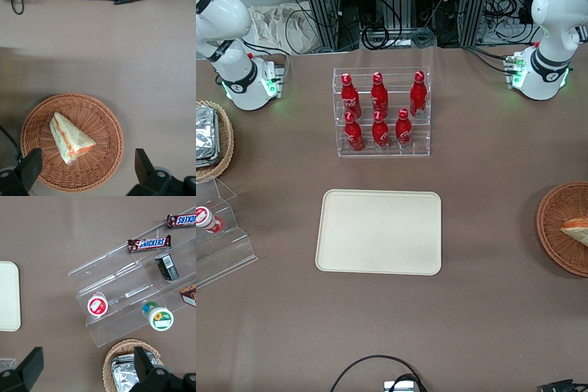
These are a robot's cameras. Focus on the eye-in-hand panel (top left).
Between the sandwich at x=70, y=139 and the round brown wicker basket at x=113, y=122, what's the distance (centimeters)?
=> 12.6 cm.
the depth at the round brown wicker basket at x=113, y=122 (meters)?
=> 0.439 m.
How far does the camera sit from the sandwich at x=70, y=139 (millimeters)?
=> 389 mm.
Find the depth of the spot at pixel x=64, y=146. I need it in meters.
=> 0.383 m.
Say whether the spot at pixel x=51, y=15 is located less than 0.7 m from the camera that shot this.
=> Yes.
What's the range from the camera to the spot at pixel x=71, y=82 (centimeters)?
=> 48.2 cm.
